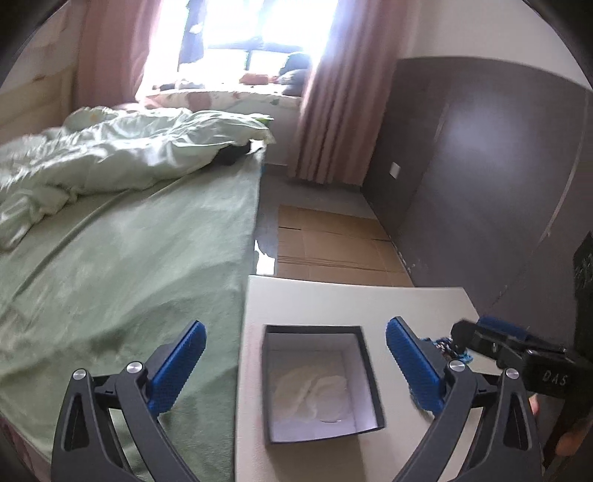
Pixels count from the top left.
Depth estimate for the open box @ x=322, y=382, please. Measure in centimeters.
Depth: 22.6 centimeters.

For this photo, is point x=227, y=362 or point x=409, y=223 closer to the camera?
Looks like point x=227, y=362.

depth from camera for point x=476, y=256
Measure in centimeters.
Estimated at 67.7 centimeters.

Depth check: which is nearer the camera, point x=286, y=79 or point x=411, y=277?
Point x=411, y=277 is closest.

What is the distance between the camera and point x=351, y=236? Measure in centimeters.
Around 128.5 centimeters.

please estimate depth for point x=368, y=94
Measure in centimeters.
123.3 centimeters or so.

